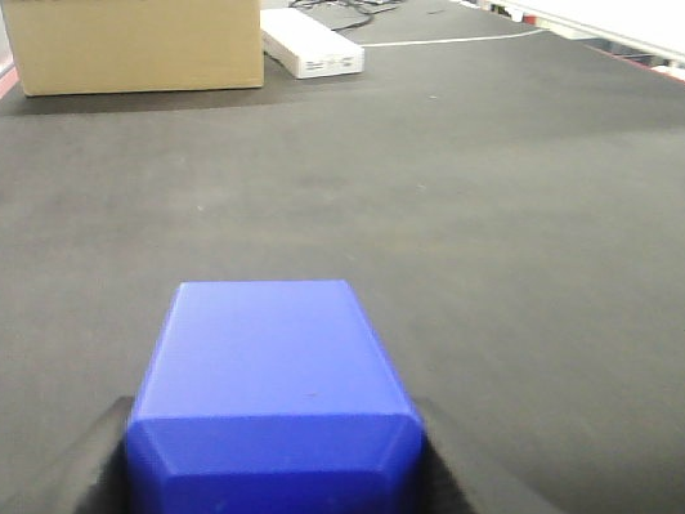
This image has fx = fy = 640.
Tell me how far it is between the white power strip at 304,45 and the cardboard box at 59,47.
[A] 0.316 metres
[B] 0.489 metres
[B] 0.489 metres

